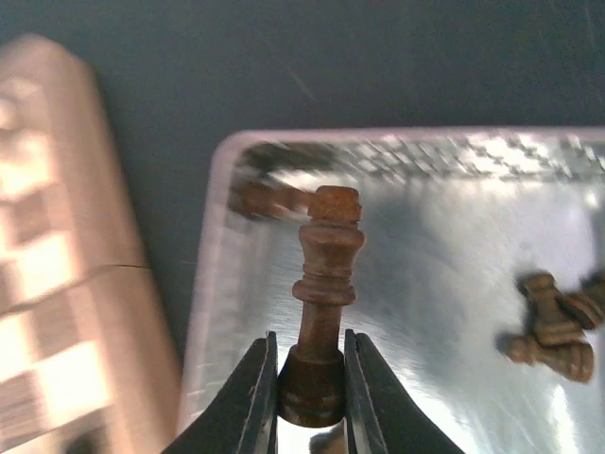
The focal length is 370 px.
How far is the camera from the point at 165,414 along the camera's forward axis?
16.0 cm

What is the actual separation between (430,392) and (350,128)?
128 mm

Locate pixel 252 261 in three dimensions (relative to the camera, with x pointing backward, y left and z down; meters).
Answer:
(-0.182, 0.022, 0.016)

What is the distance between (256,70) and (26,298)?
0.165m

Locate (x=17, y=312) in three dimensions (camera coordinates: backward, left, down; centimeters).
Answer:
(-17.7, 13.6, 4.1)

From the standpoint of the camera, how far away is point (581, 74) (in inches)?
6.62

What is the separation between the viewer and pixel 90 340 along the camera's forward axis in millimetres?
167

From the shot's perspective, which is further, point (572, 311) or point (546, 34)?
point (546, 34)

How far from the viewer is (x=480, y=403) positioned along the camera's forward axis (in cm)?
15.3

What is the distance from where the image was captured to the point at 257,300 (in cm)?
17.9

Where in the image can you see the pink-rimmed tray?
(203, 312)

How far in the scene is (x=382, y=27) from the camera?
193mm

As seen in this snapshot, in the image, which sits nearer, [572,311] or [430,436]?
[430,436]

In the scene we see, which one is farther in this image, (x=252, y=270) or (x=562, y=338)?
(x=252, y=270)

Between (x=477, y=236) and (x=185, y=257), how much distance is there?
14.1 centimetres

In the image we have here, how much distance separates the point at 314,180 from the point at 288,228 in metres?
0.027

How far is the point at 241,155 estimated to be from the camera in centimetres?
14.6

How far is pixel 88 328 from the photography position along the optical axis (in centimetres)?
16.8
